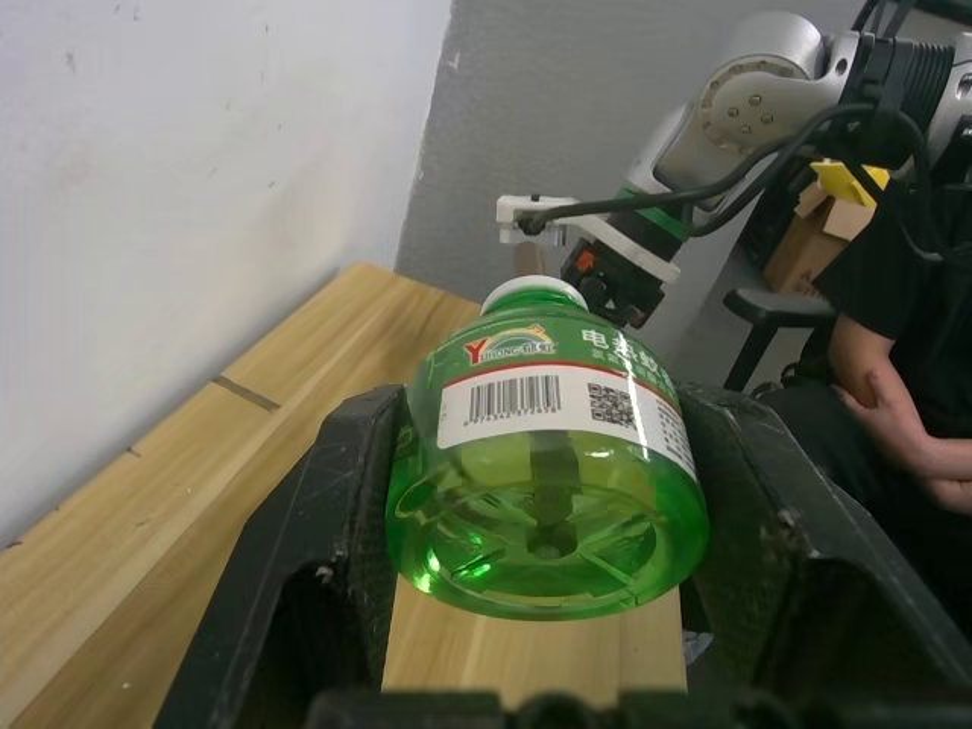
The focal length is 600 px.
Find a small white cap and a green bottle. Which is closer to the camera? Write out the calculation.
Small white cap: pixel (527, 281), depth ≈ 10.9 cm
Green bottle: pixel (544, 497), depth ≈ 6.9 cm
Depths: 6.9 < 10.9
Answer: green bottle
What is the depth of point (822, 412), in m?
0.87
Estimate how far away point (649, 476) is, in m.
0.07
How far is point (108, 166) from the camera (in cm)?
24.0
